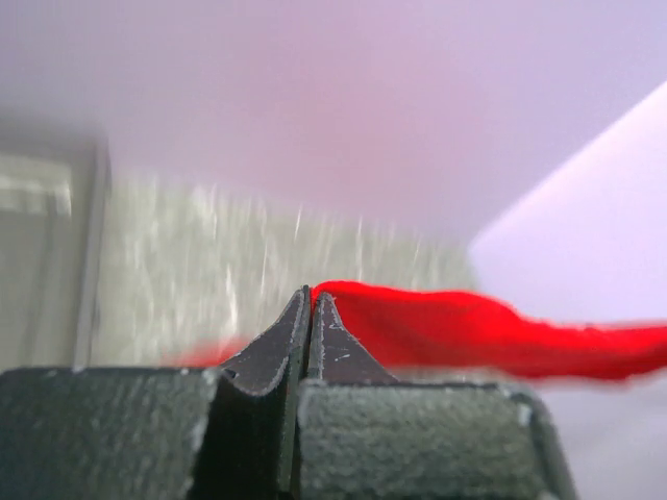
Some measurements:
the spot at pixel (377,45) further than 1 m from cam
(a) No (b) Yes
a

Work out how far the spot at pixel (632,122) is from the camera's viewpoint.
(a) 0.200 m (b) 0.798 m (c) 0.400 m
b

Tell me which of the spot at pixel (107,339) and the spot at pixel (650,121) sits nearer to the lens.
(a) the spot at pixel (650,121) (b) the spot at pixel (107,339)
b

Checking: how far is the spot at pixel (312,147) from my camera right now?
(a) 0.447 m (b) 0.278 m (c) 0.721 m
c

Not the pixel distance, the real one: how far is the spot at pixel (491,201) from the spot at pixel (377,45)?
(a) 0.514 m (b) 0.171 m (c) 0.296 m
a

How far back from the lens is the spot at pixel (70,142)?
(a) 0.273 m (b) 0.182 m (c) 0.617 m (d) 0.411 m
c

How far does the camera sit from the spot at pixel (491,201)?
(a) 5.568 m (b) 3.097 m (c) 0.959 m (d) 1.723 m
c

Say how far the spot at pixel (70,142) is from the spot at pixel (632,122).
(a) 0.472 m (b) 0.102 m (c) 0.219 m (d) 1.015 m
d

